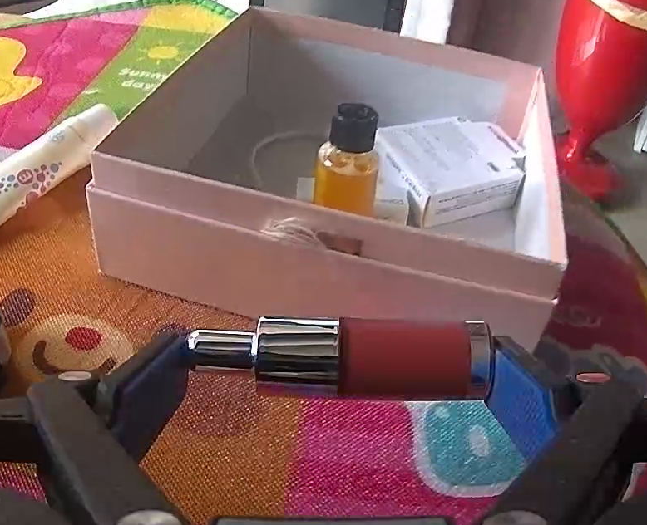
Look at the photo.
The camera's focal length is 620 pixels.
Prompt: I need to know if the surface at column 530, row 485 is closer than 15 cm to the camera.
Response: Yep

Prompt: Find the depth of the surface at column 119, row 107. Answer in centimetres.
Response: Around 40.5 cm

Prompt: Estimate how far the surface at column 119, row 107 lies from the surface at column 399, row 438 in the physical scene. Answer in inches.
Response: Around 11.6 in

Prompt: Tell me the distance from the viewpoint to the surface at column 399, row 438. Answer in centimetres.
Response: Around 24.4 cm

